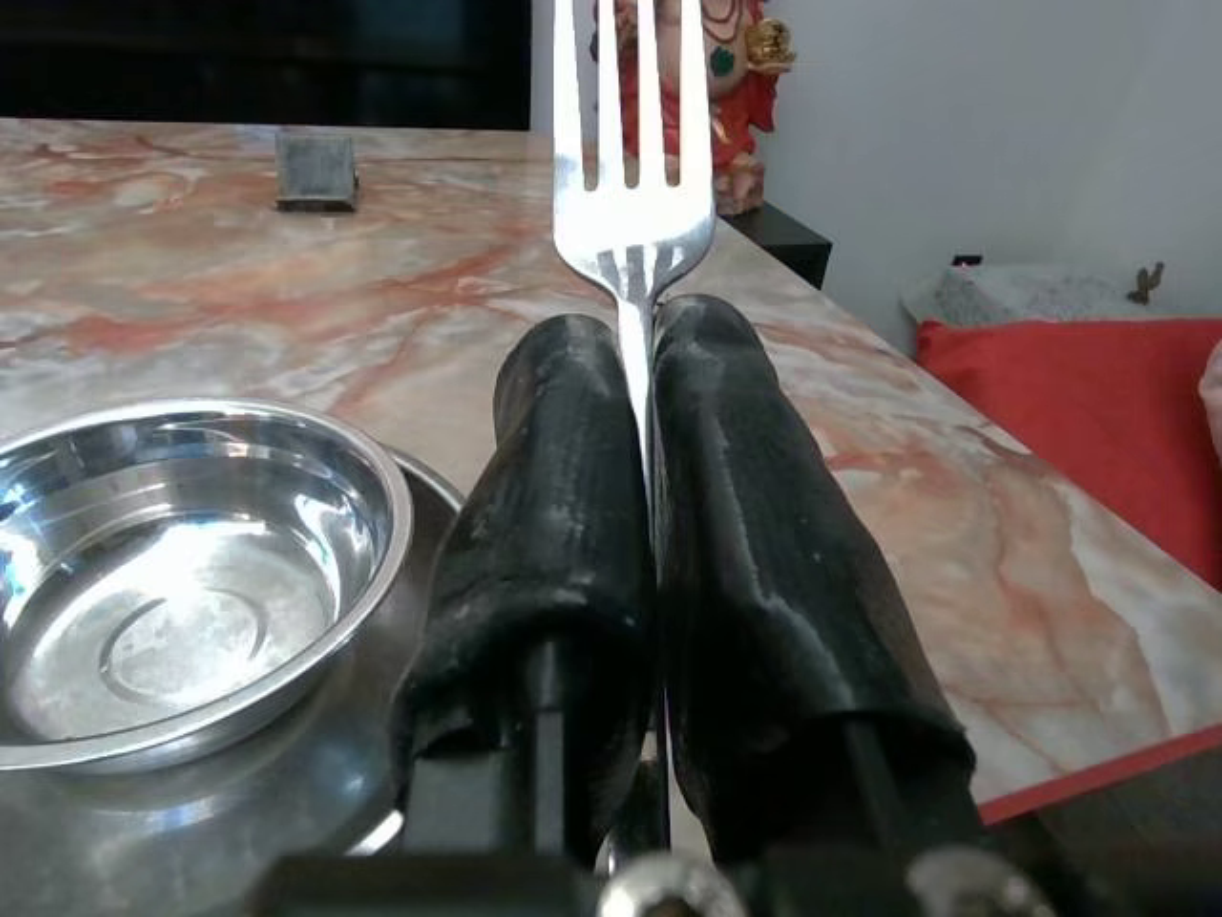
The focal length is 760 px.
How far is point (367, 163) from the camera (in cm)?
71.8
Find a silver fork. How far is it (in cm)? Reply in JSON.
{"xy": [631, 239], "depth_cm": 10.9}
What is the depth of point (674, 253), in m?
0.108
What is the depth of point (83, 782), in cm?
17.3
